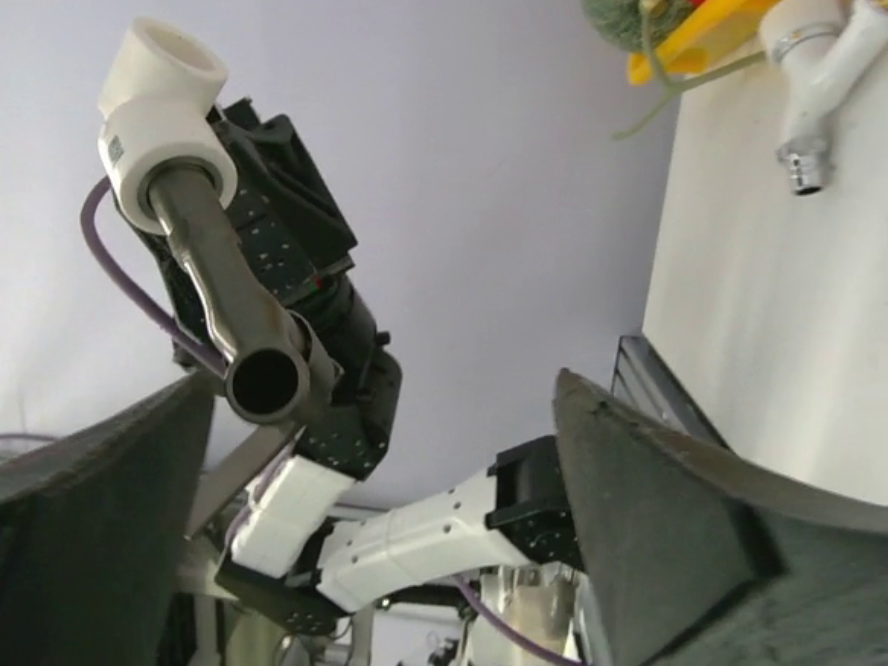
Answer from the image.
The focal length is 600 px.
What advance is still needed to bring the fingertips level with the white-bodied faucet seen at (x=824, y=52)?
Around 8.5 in forward.

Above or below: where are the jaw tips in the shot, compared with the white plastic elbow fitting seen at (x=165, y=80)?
The jaw tips appear below the white plastic elbow fitting seen at (x=165, y=80) in the shot.

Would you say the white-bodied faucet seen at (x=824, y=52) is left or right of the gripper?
Right for the white-bodied faucet seen at (x=824, y=52).

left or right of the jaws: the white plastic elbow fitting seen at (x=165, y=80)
Confirmed: left.

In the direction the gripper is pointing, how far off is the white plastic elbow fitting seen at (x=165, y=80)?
About 4.3 in, forward only.

